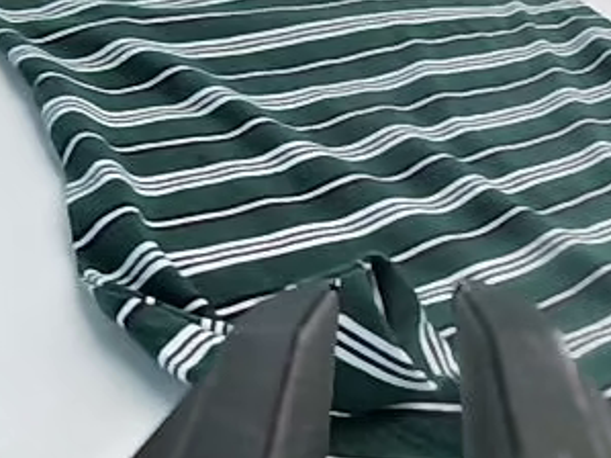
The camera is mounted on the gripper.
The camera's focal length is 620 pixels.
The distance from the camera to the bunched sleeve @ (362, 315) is 16.9 cm.
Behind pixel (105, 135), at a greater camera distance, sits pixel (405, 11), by 9.6 cm.
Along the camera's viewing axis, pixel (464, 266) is 20.4 cm out.
